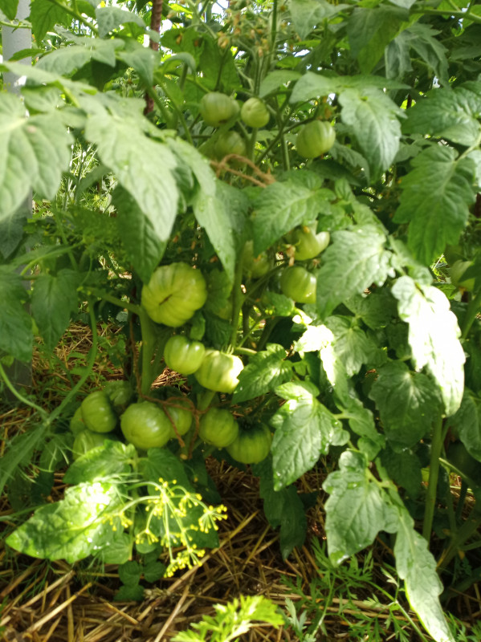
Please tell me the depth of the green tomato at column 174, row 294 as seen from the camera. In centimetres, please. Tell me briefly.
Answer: It's 84.9 cm away.
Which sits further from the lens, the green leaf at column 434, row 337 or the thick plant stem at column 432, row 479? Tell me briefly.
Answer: It's the thick plant stem.
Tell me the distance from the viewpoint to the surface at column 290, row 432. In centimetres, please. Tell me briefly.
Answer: I'd say 81.7 cm.
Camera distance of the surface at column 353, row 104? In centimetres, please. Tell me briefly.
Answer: Roughly 78.7 cm.
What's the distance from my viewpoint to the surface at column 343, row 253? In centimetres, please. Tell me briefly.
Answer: It's 78.6 cm away.
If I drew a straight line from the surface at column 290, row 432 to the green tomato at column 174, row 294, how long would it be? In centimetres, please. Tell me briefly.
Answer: About 19.3 cm, straight-line.
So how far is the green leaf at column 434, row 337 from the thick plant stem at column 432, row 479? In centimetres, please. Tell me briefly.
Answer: I'd say 25.4 cm.
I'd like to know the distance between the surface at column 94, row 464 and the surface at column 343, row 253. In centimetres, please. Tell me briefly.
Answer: 34.9 cm or so.
